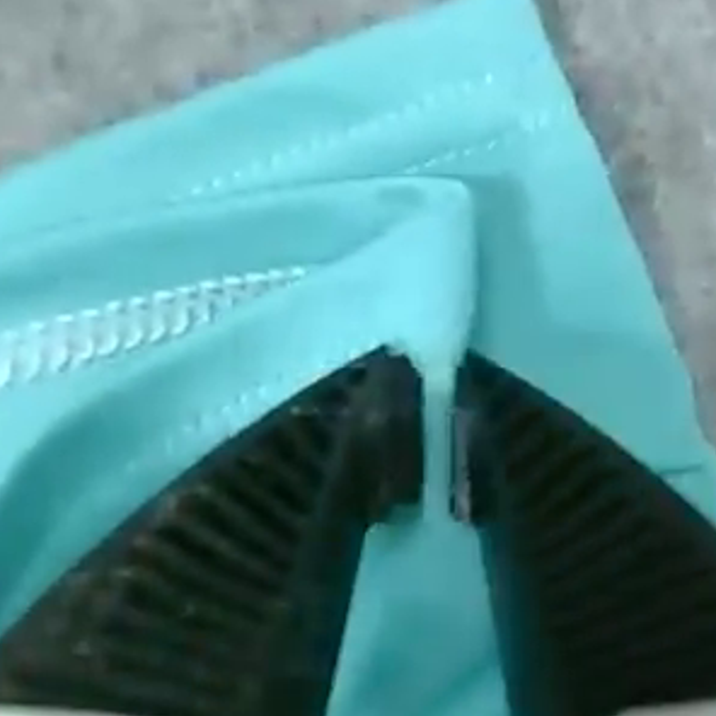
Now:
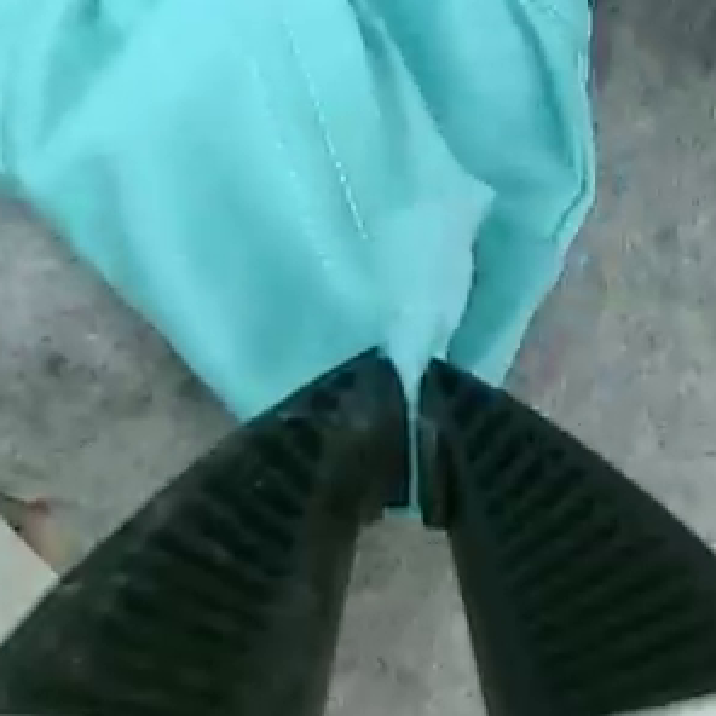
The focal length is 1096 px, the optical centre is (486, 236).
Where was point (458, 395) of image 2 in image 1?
on the gripper
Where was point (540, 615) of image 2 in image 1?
on the gripper
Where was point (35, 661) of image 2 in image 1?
on the gripper
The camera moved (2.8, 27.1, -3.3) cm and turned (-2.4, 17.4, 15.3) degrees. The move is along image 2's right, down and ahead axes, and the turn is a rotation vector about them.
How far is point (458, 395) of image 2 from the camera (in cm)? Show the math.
Match in image 1: it moves with the camera, so can't triangulate
Estimated depth ≈ 13.0 cm
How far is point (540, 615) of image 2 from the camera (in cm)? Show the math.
Match in image 1: it moves with the camera, so can't triangulate
Estimated depth ≈ 9.3 cm
